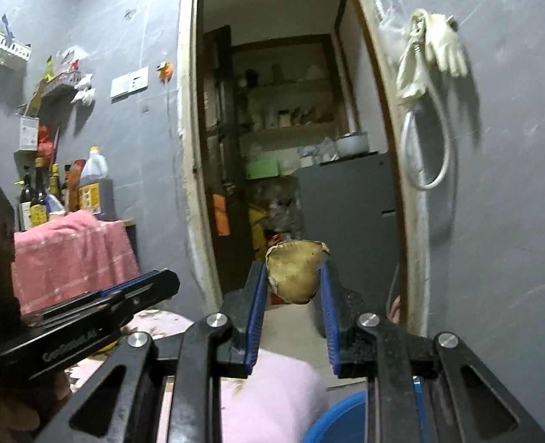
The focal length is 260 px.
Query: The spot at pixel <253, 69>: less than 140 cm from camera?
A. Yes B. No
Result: B.
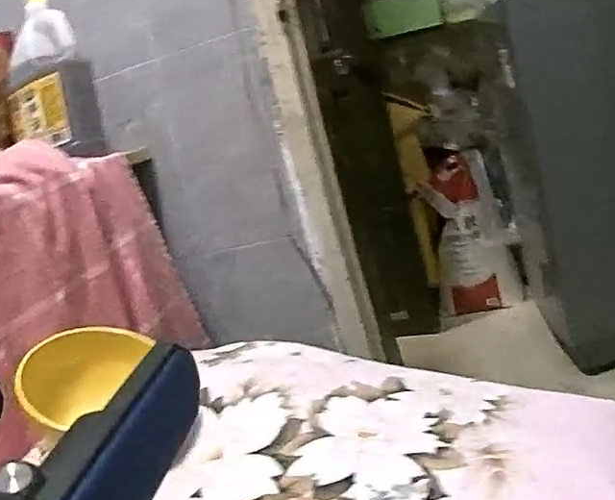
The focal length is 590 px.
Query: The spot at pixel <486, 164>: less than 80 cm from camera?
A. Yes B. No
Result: B.
